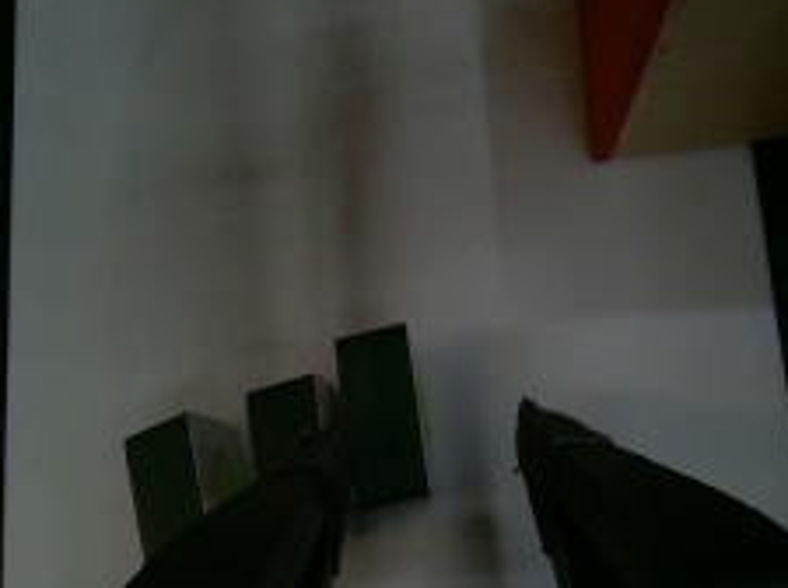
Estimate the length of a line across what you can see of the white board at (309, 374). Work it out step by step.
Real size ≈ 27.0 cm
Endpoints: (12, 374), (782, 374)
Apparent size = 782 - 12 = 770 px
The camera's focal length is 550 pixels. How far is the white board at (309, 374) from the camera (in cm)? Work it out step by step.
Depth = focal length · real size / apparent size = 550 · 27.0 / 770 = 19.3 cm
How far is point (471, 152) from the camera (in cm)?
19.6
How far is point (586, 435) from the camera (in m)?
0.119
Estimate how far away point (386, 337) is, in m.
0.155
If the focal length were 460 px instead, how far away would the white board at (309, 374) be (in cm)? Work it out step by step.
Depth = focal length · real size / apparent size = 460 · 27.0 / 770 = 16.1 cm
